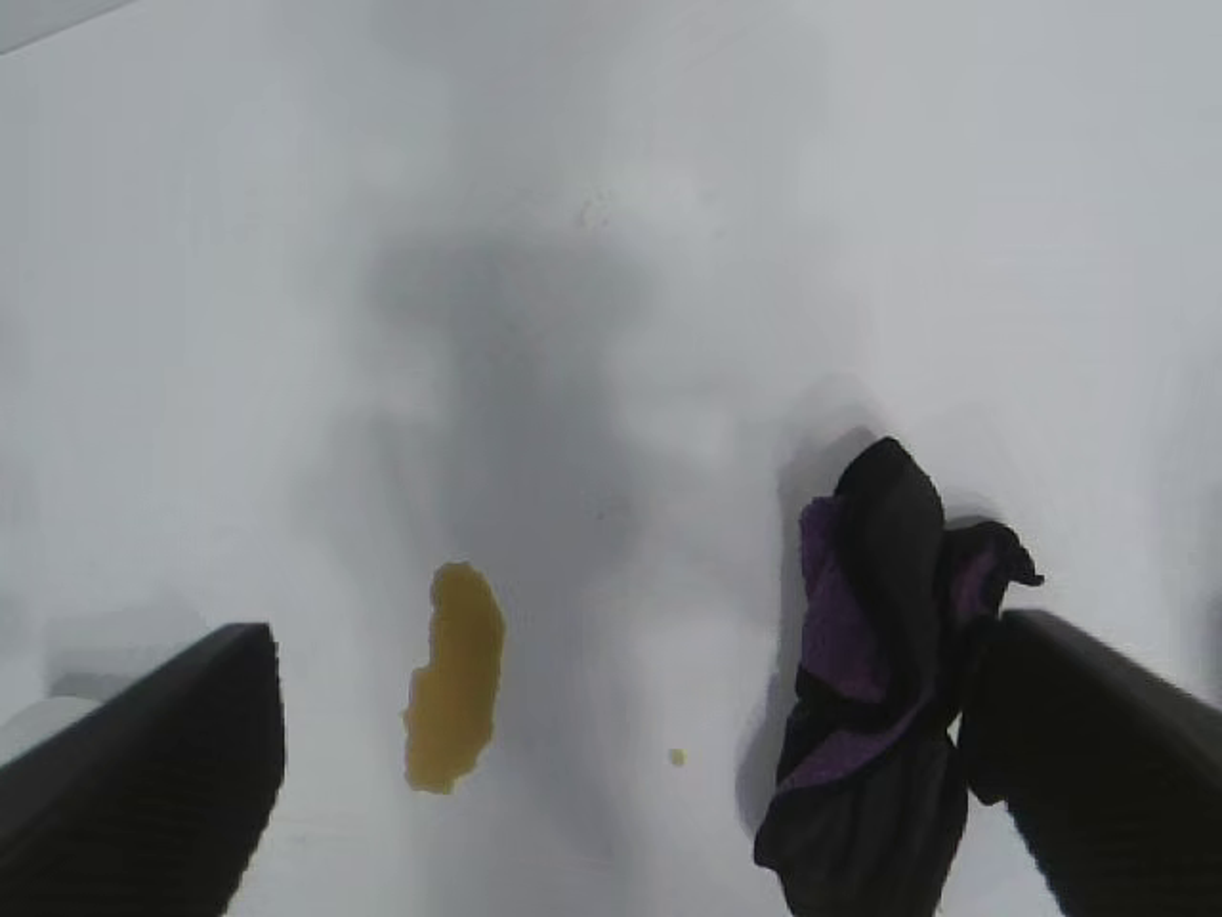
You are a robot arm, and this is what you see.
how long the amber stain in real life
0.077 metres

Identify the one closer to the camera: the tiny droplet or the black rag.
the black rag

